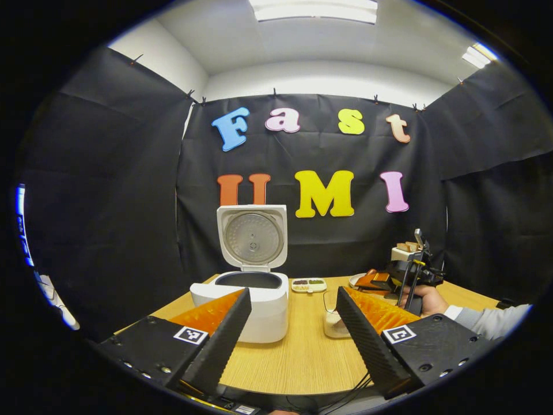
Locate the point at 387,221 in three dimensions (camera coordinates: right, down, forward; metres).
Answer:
(0.642, 0.089, 0.924)

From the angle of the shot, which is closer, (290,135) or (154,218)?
(154,218)

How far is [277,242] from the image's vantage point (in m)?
0.579

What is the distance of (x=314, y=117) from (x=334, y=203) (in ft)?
2.137

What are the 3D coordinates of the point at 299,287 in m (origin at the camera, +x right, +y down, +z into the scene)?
(0.089, 0.387, 0.715)

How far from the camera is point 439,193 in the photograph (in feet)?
2.689

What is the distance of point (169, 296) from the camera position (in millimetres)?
808

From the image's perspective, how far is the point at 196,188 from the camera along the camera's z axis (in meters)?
1.008

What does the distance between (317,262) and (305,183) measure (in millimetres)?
506

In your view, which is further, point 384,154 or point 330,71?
point 330,71

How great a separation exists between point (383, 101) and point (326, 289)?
1.549m

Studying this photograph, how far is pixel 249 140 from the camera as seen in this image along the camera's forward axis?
105.4cm

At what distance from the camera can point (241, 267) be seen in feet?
1.950

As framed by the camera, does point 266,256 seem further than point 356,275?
No

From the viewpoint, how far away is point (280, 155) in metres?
1.037

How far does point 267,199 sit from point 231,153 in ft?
1.301

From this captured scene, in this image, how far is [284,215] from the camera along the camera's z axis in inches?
21.97
